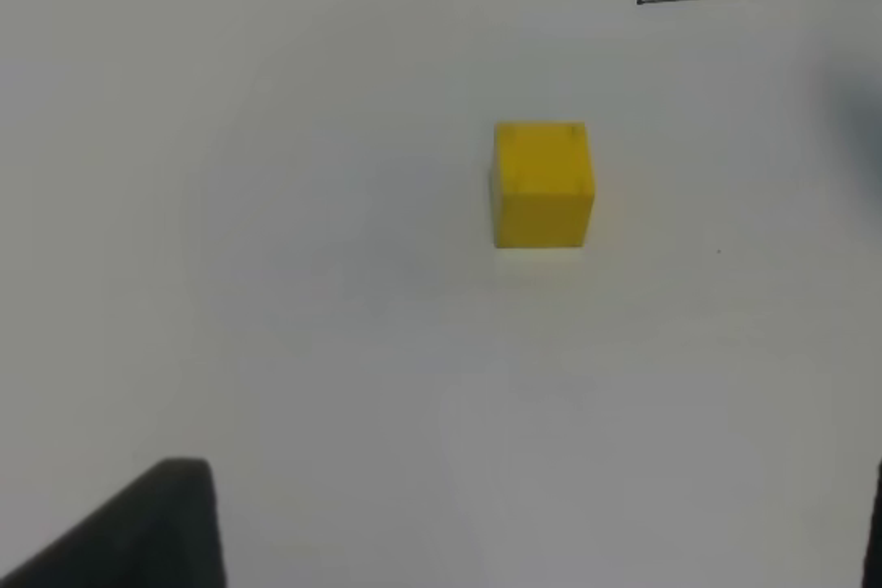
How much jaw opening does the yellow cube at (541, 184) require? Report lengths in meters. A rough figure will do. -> Around 0.04 m, I'd say.
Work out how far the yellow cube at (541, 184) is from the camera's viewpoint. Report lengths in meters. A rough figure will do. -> It's about 0.41 m away.
